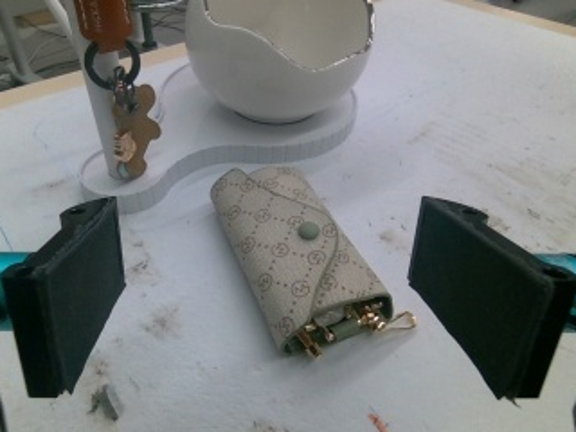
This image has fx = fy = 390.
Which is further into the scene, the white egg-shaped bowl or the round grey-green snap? the white egg-shaped bowl
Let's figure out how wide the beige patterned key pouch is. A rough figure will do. 5 centimetres
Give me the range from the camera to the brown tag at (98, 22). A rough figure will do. 18 centimetres
